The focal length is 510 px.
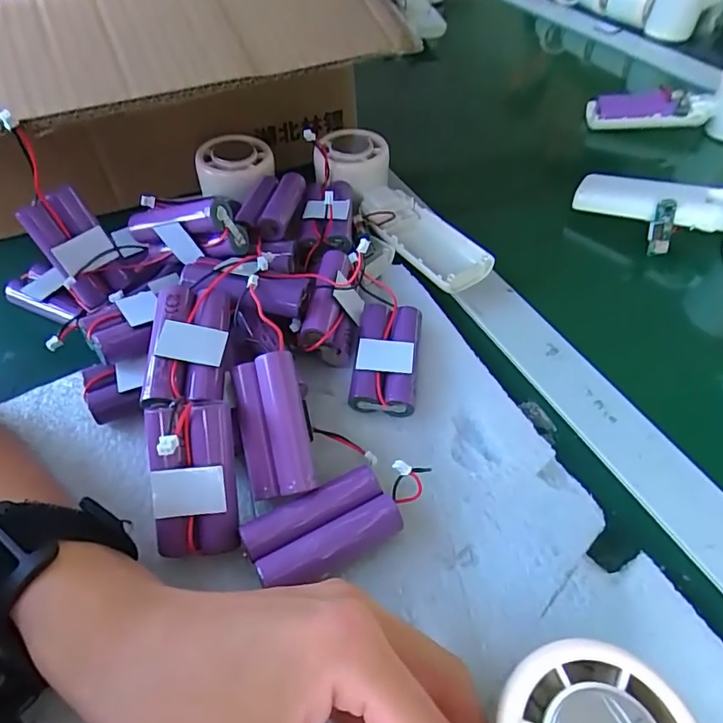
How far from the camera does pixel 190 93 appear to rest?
276mm

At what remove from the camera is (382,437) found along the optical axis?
0.892ft

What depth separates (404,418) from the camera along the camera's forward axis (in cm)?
27.8

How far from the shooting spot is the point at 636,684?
0.150 metres

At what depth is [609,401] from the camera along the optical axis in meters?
0.295

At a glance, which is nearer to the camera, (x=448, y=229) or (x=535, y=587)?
(x=535, y=587)

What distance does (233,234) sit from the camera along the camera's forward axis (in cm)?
29.2

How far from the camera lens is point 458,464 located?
0.261 metres

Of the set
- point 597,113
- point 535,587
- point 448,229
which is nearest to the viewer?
point 535,587

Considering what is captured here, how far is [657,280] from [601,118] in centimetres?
19.7

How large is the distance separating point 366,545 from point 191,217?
0.645 feet

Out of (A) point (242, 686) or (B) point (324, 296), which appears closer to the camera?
(A) point (242, 686)

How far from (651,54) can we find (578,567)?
76.6 cm

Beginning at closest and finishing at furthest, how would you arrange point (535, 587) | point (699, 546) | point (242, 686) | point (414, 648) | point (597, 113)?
point (242, 686)
point (414, 648)
point (535, 587)
point (699, 546)
point (597, 113)

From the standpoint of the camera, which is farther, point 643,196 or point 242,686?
point 643,196

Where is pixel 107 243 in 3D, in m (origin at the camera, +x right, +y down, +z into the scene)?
(-0.155, -0.072, 0.311)

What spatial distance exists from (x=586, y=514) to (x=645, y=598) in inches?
1.59

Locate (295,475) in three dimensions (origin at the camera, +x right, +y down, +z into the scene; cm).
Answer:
(-3.0, 5.1, 23.0)

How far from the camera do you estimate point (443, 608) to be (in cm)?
21.8

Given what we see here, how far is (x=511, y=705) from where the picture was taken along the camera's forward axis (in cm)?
15.1

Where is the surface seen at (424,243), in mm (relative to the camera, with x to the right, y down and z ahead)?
(46, -85, 370)

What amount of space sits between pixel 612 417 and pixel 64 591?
0.272 metres

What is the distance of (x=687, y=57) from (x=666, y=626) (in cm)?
79.5
